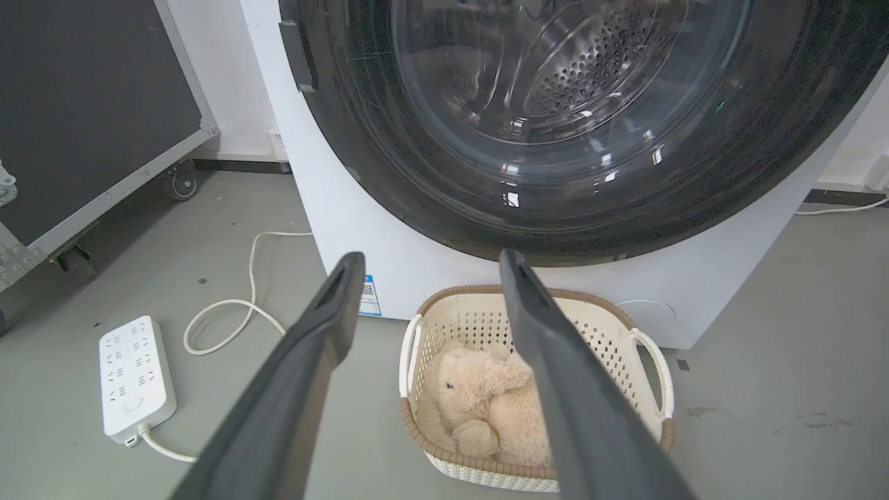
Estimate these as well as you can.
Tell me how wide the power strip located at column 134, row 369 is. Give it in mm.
Just about 115mm.
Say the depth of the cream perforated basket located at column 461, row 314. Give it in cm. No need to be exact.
Its depth is about 52cm.
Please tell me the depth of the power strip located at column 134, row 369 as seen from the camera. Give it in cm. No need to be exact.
I'd estimate 57cm.
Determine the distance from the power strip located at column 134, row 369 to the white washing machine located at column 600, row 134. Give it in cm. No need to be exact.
roughly 82cm
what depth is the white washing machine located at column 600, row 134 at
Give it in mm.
Depth: 384mm.
